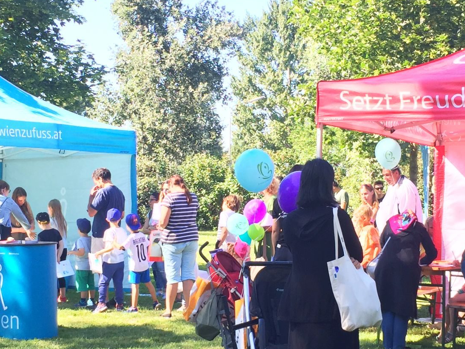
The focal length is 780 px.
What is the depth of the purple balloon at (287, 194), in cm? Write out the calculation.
Endpoints: (291, 172), (286, 213)
Actual size ≈ 23.4 cm
Size in pixels = √((291 − 286)² + (213 − 172)²) = 41 px
Distance = focal length × actual size / size in pixels = 780 × 23.4 / 41 = 445.2 cm
